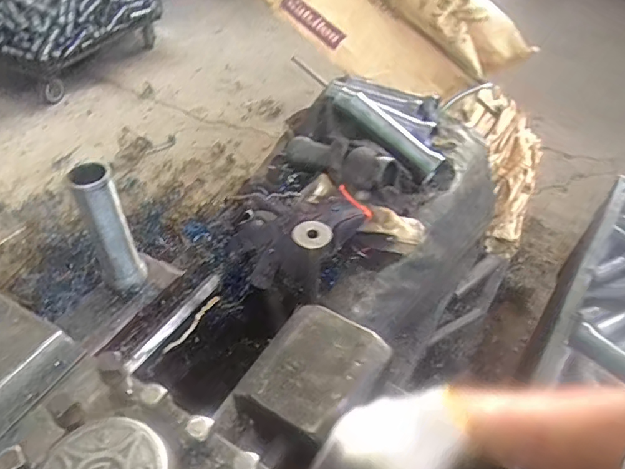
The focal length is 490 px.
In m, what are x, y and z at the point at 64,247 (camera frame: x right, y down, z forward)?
(-0.884, 0.046, 1.761)

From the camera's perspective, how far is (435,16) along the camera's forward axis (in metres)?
1.089

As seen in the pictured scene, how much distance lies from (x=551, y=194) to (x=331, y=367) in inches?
76.06

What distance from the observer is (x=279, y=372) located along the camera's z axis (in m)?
0.501

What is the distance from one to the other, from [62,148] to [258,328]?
1864mm

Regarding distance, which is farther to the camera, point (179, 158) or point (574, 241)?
point (179, 158)

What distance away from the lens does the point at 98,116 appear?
238.6 cm

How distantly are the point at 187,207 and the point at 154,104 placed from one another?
2.697 feet

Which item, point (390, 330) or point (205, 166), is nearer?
point (390, 330)

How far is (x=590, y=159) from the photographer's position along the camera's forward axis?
2.321 meters

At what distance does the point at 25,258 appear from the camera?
177.2 cm

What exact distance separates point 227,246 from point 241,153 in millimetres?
1562

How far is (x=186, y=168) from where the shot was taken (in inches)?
86.63

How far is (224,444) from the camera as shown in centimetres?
37.4

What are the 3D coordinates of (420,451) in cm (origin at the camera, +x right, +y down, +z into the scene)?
(7.6, 15.2, 34.6)

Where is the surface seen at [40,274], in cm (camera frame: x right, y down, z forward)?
(-94.8, 14.0, 172.0)

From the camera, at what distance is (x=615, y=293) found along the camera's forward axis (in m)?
1.193

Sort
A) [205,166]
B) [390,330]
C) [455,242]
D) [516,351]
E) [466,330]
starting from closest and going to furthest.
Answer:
[390,330]
[455,242]
[466,330]
[516,351]
[205,166]

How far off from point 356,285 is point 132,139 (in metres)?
1.811

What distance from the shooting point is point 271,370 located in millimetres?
503

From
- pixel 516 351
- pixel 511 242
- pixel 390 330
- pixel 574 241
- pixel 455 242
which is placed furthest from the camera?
pixel 574 241

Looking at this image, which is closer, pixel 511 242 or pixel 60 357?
pixel 60 357

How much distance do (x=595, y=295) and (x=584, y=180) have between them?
1.262 meters
